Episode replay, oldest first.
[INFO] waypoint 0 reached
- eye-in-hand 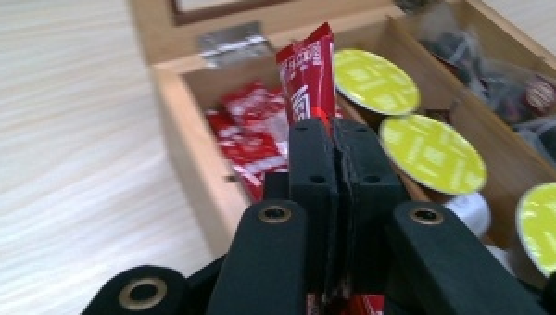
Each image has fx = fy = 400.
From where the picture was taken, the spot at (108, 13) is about thirty-four centimetres away.
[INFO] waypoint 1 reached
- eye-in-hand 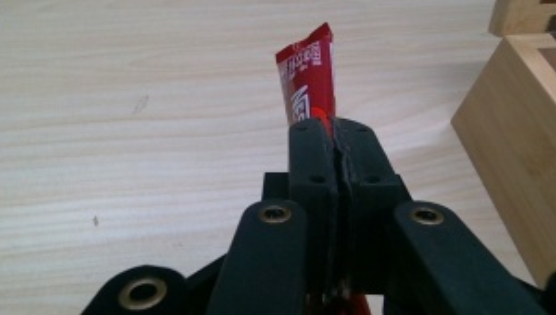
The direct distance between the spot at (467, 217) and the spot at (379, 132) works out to seven centimetres.
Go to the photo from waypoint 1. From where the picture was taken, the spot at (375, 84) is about twenty-eight centimetres away.
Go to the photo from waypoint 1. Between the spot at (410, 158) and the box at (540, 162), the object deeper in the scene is the spot at (410, 158).
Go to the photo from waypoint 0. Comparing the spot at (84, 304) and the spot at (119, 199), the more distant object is the spot at (119, 199).
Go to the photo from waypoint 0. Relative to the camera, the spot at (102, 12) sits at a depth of thirty-four centimetres.
